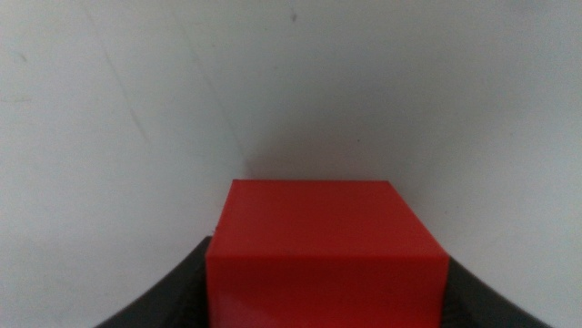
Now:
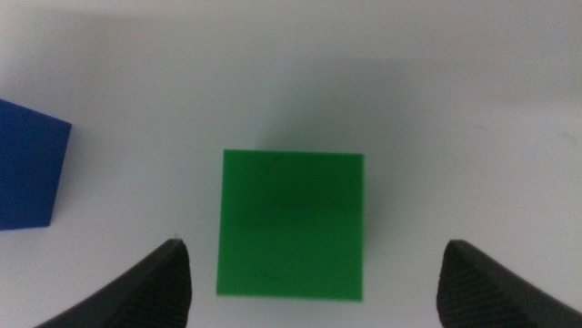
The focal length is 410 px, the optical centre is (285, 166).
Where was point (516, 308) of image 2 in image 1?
on the gripper
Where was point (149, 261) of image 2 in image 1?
on the gripper
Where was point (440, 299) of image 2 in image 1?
on the gripper
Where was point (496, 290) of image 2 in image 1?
on the gripper
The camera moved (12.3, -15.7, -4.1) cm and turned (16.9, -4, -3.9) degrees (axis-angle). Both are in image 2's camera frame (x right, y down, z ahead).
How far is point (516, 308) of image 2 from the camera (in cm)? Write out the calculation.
Same point in image 1: it moves with the camera, so can't triangulate
Depth by eye ~ 8.2 cm
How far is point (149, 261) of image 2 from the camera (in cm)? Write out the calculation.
Same point in image 1: it moves with the camera, so can't triangulate
Depth by eye ~ 10.1 cm
